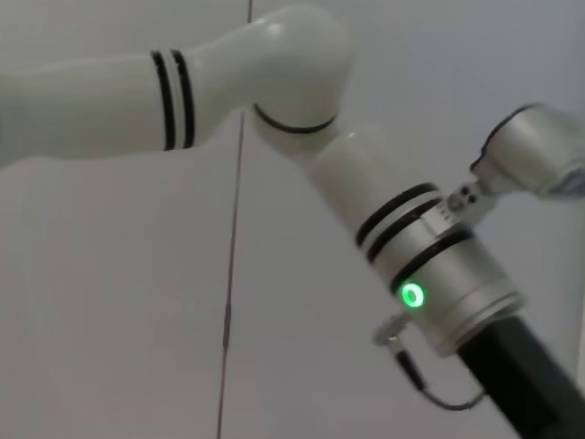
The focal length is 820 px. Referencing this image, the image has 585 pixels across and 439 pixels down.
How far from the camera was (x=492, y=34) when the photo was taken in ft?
2.639

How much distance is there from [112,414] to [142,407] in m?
0.028

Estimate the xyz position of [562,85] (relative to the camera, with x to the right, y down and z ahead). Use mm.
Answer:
(261, -129, 818)

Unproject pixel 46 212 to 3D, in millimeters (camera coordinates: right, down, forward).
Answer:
(-225, -6, 743)

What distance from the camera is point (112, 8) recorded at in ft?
2.454

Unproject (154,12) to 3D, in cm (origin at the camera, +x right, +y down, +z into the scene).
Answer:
(-12.5, -18.8, 75.4)

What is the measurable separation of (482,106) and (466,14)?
88 mm

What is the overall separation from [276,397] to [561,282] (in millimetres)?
305

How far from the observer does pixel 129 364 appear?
2.490ft

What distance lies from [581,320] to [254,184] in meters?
0.355

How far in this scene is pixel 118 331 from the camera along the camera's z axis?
2.483 feet

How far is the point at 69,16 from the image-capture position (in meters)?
0.742

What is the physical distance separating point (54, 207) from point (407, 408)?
0.390 metres

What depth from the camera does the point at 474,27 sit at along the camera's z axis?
2.630ft

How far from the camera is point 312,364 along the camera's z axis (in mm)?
787

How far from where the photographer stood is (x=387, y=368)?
2.623 feet

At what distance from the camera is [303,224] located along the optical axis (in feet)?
2.564

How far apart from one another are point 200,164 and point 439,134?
232 mm
